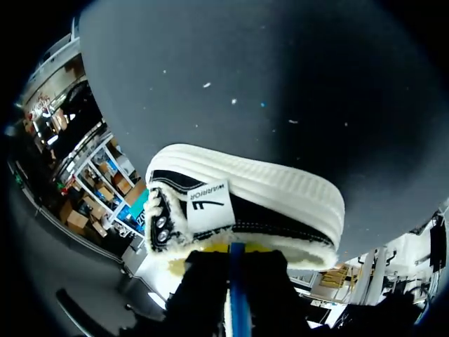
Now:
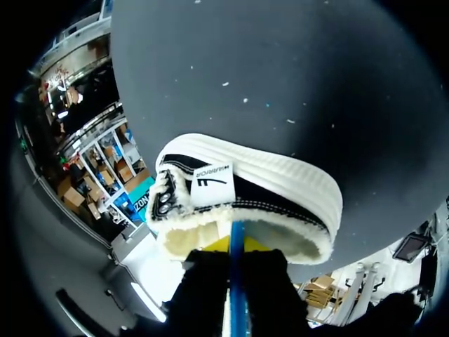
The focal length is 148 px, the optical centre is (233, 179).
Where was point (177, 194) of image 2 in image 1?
[173, 218]
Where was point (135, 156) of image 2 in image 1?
[130, 168]
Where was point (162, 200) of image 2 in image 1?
[159, 225]
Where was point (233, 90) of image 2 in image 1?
[217, 91]
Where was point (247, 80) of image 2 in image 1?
[231, 77]
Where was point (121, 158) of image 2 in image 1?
[117, 171]
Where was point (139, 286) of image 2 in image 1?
[156, 295]
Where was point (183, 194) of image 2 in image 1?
[179, 218]
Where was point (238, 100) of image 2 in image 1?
[225, 102]
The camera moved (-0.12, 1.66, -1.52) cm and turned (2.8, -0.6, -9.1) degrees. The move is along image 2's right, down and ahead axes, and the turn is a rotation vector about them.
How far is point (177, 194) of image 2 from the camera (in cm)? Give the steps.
Same point in image 1: (173, 218)
Lens distortion: too large to triangulate
Depth ≈ 13.5 cm
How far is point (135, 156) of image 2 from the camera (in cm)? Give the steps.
Same point in image 1: (130, 168)
Lens distortion: too large to triangulate
Depth ≈ 222.1 cm
